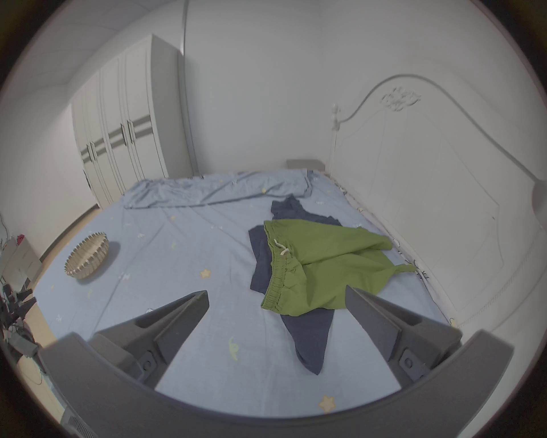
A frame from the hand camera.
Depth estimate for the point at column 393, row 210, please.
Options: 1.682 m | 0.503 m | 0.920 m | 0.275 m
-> 0.503 m
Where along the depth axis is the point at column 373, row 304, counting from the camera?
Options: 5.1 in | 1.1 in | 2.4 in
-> 2.4 in
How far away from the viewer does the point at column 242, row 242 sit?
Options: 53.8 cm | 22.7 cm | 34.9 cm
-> 53.8 cm
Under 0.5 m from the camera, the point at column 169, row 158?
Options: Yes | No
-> No
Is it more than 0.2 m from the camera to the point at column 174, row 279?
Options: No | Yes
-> Yes
